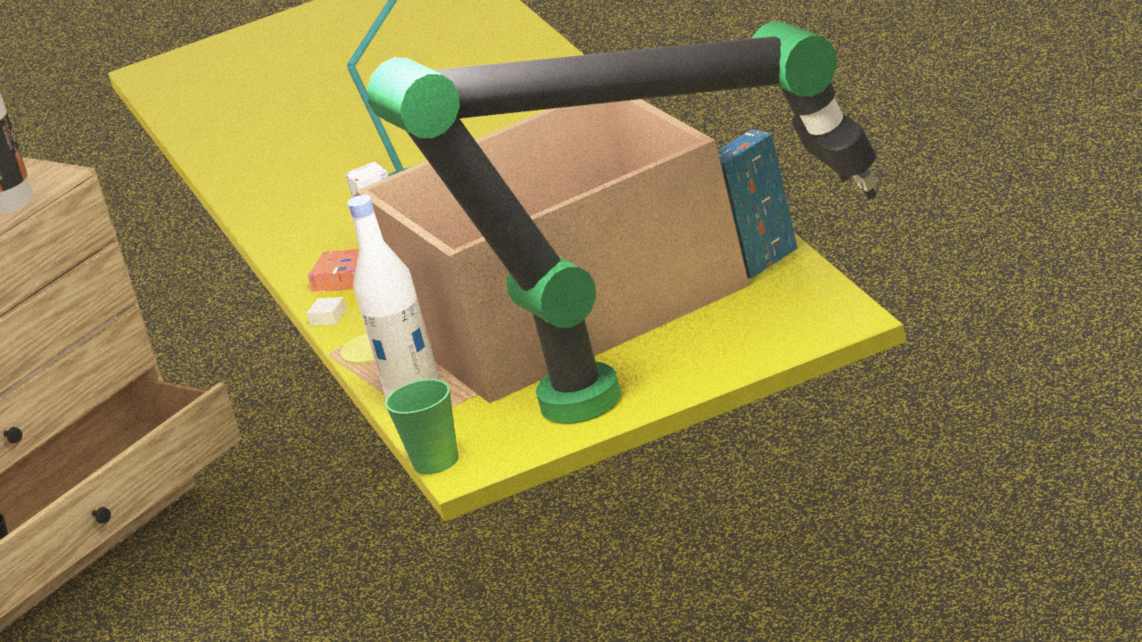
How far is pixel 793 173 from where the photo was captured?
6798mm

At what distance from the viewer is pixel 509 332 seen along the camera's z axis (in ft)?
15.389

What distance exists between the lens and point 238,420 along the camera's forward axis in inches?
252.76

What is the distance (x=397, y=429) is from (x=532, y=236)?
30.2 centimetres

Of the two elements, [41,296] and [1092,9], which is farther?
[1092,9]

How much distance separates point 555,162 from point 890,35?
2413 mm

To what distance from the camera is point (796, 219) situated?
6619 millimetres

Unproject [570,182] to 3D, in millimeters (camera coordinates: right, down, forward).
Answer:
(-1, -193, 5000)

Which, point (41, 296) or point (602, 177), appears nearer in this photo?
point (602, 177)

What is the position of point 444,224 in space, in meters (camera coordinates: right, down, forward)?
(-0.173, -0.132, 4.930)

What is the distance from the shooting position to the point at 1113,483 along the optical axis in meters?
5.543

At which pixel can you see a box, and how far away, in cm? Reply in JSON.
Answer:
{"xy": [757, 201], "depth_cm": 483.6}

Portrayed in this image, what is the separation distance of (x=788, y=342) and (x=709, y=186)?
9.67 inches

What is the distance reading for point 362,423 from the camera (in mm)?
6300

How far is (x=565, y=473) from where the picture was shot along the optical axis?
4.553m

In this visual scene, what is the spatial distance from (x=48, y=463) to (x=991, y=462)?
1593mm

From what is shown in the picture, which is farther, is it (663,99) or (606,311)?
(663,99)

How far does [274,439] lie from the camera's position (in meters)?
6.324

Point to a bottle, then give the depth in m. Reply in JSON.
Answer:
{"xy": [389, 306], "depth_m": 4.658}
